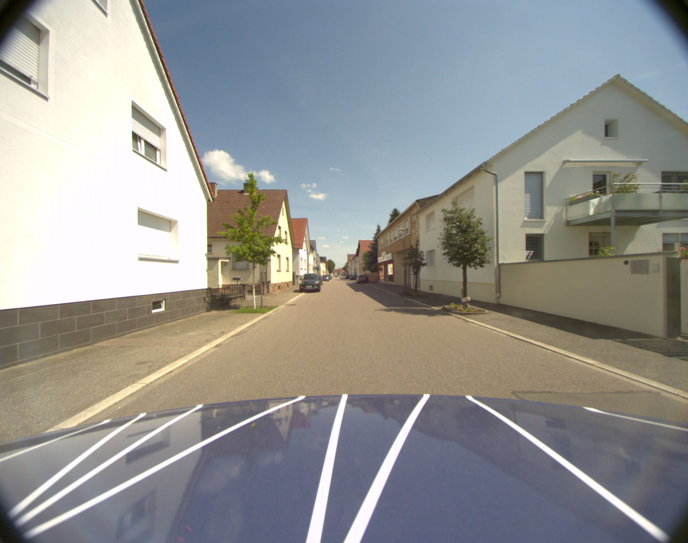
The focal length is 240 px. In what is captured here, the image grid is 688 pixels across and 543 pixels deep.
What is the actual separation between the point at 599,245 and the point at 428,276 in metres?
9.12

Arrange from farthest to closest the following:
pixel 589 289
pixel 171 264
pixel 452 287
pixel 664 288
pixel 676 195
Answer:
pixel 452 287 > pixel 676 195 > pixel 171 264 > pixel 589 289 > pixel 664 288

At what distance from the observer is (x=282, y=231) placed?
2301cm

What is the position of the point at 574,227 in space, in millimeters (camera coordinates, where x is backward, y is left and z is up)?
(-10543, -9991, 2057)

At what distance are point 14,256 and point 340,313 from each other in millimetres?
8395

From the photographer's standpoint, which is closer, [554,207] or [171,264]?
[171,264]

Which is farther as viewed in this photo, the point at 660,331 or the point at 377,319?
the point at 377,319

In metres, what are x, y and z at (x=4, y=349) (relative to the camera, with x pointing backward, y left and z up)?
(-3.89, 5.49, -1.20)

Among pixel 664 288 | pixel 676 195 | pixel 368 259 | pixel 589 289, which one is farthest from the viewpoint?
pixel 368 259

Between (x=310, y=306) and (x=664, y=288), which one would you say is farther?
(x=310, y=306)

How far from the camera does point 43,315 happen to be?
4.39 metres

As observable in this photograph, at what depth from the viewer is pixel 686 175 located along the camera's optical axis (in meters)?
11.2

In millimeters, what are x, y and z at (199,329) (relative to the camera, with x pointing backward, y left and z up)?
(-7501, 4526, -1734)

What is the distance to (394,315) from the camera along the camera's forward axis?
384 inches

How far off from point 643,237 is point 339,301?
579 inches

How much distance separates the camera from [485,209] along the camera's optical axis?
11.3m

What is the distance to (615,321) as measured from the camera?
5.95 m

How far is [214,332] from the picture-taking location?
23.4 ft

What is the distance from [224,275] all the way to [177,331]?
12.7 metres

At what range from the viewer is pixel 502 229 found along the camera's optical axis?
10.7 m

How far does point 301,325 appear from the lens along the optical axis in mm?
8101

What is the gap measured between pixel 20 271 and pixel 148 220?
3.46m

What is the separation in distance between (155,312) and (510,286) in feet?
42.5
